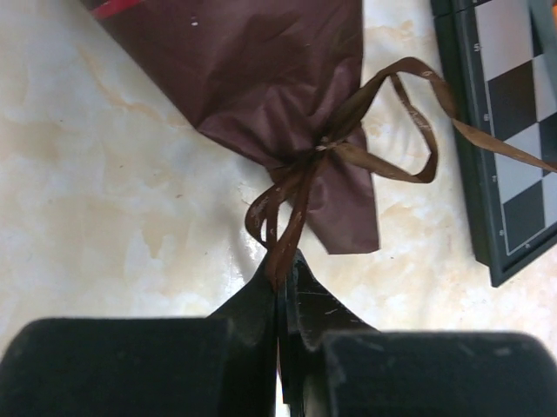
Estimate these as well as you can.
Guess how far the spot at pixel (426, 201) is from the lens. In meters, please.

0.215 m

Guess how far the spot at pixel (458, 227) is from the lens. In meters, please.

0.230 m

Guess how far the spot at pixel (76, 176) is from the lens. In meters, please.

0.141 m

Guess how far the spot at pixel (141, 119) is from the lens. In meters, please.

0.145 m

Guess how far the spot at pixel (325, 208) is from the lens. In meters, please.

0.166 m

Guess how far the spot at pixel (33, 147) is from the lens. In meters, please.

0.134 m

